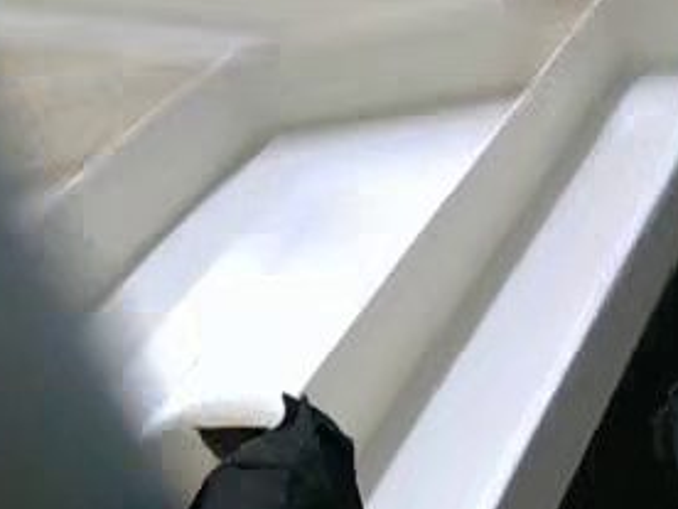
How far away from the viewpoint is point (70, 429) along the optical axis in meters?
0.075

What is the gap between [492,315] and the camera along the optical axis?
0.214 metres

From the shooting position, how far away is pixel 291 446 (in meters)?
0.083

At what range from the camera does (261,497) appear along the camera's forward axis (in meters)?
0.075

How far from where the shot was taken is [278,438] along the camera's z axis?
84mm
